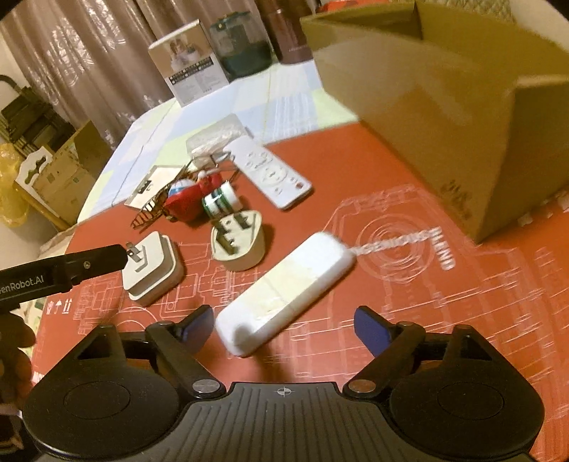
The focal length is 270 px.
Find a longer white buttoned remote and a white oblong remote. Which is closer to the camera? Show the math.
Longer white buttoned remote: at (283, 185), depth ≈ 25.9 cm
White oblong remote: at (275, 300), depth ≈ 18.3 cm
Depths: 18.3 < 25.9
Closer to the camera: white oblong remote
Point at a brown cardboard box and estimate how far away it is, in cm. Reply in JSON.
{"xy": [467, 95], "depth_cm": 10.1}
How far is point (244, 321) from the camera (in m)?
0.182
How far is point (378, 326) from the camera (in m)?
0.103
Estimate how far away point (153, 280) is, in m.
0.229
